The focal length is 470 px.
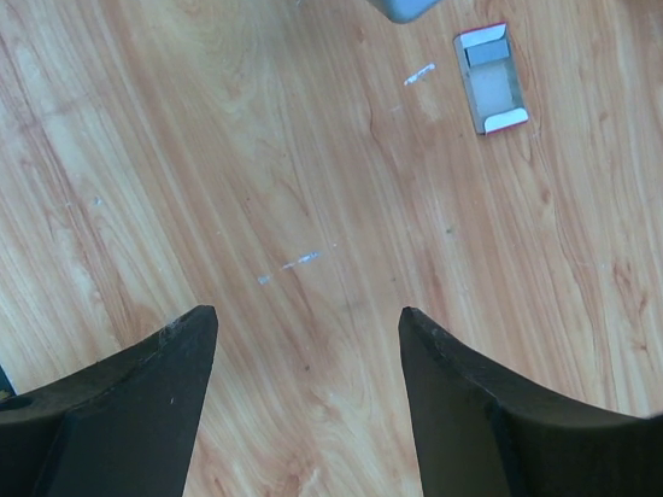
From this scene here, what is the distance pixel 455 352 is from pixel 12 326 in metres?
0.24

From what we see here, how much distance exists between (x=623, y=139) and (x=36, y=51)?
414 millimetres

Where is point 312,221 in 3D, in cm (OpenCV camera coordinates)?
(-1.2, -1.7, 29.7)

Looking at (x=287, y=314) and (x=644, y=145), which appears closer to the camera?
(x=287, y=314)

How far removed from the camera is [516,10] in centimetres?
33.8

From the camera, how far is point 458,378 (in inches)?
3.49

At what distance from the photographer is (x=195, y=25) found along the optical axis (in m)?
0.27

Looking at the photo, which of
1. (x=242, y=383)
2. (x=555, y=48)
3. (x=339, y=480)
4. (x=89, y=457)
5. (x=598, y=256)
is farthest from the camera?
(x=598, y=256)

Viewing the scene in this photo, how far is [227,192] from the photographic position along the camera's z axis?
278mm

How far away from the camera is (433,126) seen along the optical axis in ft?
1.05

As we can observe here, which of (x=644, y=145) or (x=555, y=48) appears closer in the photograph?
(x=555, y=48)

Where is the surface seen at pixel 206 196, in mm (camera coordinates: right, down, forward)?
(-73, -31, 274)

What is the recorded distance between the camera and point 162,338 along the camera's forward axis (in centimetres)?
11.2

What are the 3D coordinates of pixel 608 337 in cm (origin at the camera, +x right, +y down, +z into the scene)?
(23.1, 7.4, 39.0)

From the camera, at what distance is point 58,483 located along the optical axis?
62mm

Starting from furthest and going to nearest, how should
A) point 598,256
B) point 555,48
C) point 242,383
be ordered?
point 598,256 → point 555,48 → point 242,383

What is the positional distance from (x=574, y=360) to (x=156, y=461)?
36.9 cm

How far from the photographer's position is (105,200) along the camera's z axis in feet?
0.84

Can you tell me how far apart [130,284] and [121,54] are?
126 millimetres

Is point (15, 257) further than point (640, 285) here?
No

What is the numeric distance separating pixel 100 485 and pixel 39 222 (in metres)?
0.21

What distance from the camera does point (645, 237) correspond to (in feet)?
1.30

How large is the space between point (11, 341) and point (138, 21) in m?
0.19
